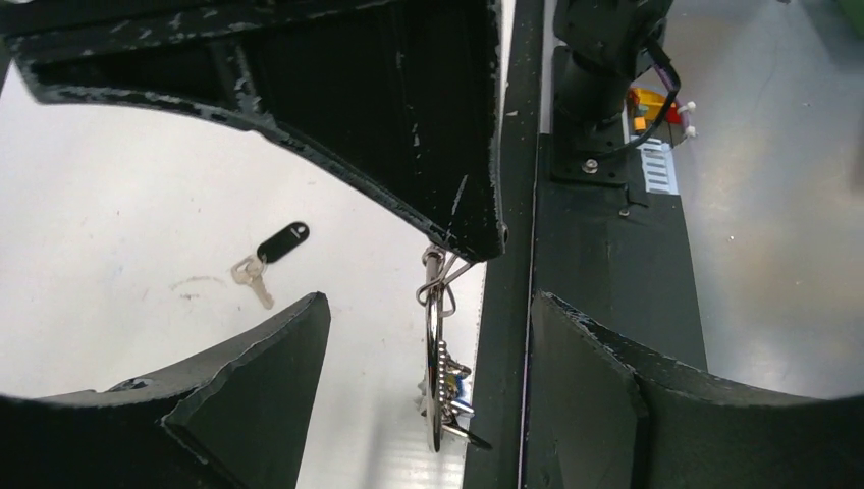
Question: Is the black key tag at (286, 239) in the direction the gripper goes when it moves right in the camera image?
Answer: No

Question: After spinning the image a half circle, would the black key tag at (286, 239) lie left or right of centre?
Answer: Right

